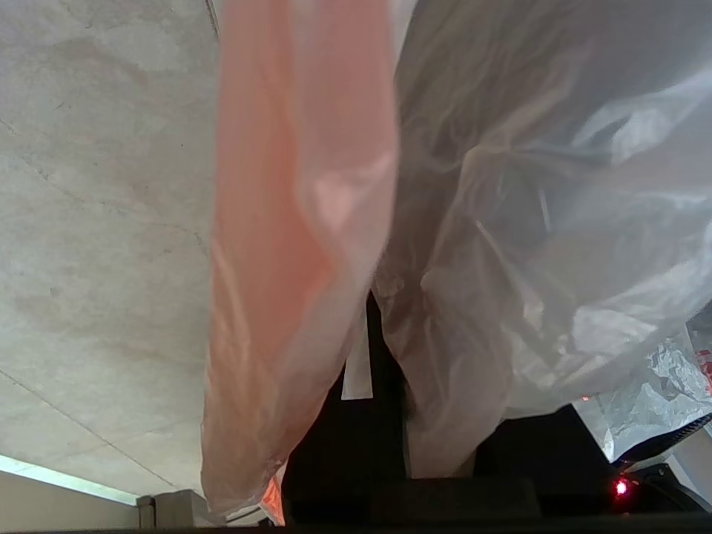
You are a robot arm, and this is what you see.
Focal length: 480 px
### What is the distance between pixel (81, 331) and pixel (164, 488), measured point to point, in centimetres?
around 47cm

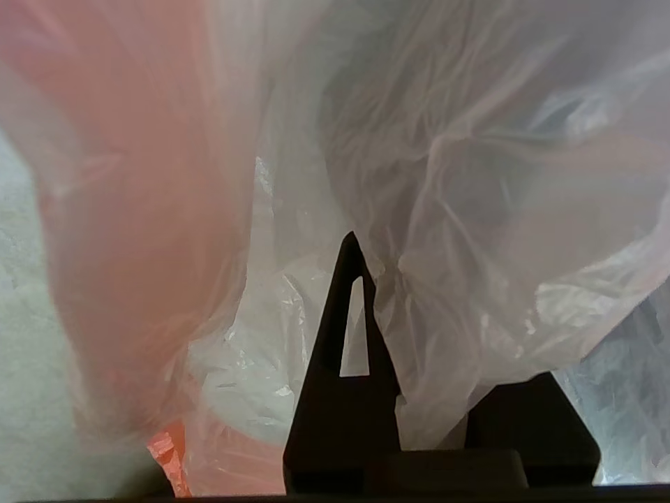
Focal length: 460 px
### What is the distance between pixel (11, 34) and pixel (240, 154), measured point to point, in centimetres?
around 14cm

